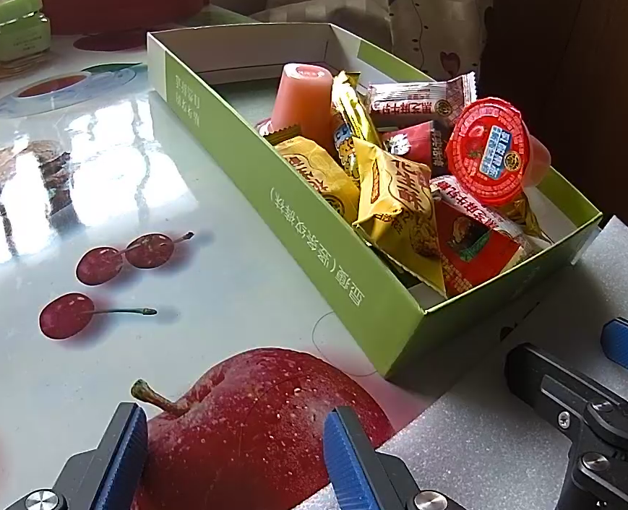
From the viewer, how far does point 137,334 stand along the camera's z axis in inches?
5.34

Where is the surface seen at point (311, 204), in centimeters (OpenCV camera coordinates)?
(-0.1, -1.7, 15.1)

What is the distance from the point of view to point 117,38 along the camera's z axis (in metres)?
0.350

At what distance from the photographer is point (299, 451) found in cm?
12.0

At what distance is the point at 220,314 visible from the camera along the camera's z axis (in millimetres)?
149

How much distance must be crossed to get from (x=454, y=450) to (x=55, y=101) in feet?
0.962

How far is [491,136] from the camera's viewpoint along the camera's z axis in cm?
18.2

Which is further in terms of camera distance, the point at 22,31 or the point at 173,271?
the point at 22,31

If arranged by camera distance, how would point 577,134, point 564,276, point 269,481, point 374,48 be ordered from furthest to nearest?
point 577,134
point 374,48
point 564,276
point 269,481

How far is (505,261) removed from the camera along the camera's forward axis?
6.83 inches

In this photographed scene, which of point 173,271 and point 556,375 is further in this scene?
point 173,271

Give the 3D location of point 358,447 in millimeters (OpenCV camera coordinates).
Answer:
(11, 44, 95)

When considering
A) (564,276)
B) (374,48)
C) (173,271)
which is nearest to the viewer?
(173,271)

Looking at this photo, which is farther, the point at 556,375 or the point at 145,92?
the point at 145,92

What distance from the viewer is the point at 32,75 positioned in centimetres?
27.6

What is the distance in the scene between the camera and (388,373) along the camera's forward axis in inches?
5.60

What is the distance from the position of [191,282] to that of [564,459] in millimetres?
152

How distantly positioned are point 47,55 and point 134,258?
0.932ft

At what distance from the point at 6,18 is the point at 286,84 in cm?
26.5

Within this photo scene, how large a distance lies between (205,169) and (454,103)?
13.4 cm

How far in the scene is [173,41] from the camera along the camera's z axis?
10.00 inches

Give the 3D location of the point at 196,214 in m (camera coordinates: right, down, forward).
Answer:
(-0.049, -0.017, 0.183)

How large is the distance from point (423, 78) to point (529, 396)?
0.206 meters
